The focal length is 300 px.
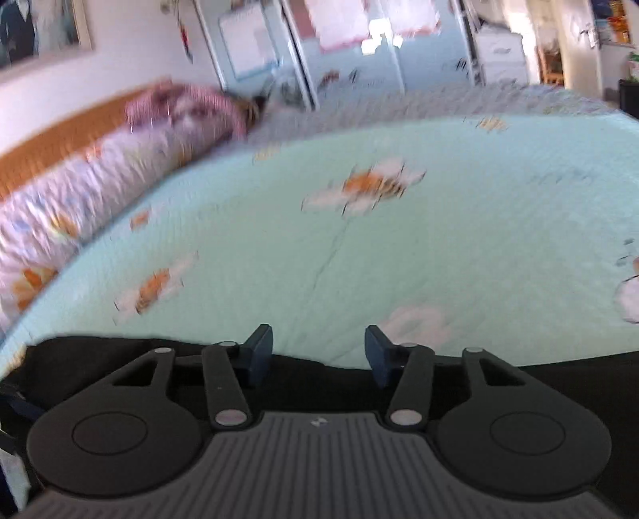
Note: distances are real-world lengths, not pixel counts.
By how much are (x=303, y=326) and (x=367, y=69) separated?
2.19 meters

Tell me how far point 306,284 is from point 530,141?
482 millimetres

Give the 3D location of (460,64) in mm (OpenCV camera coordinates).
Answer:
(990, -1404, 1623)

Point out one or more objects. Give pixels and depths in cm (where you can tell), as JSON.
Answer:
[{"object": "wooden headboard", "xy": [60, 148]}, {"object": "bedspread", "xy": [439, 248], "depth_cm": 25.8}, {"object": "black garment", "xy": [80, 355]}, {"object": "lilac patterned quilt roll", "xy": [60, 208]}]

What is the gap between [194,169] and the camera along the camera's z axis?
0.96 metres

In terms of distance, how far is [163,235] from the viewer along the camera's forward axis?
50.9 cm

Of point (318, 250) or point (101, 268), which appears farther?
point (101, 268)

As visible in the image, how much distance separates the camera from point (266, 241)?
1.195 ft

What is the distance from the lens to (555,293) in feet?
0.56

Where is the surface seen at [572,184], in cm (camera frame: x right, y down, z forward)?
(32.2, -9.8, 27.4)

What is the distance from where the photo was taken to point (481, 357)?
0.267 feet

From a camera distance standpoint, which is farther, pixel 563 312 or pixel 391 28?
pixel 391 28

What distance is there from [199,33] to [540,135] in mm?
2490

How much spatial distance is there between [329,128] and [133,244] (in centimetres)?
64.3

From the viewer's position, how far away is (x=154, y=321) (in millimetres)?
296

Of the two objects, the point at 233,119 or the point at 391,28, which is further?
the point at 391,28

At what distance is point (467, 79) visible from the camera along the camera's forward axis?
1.68 metres

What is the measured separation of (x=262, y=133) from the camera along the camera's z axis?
1165 mm
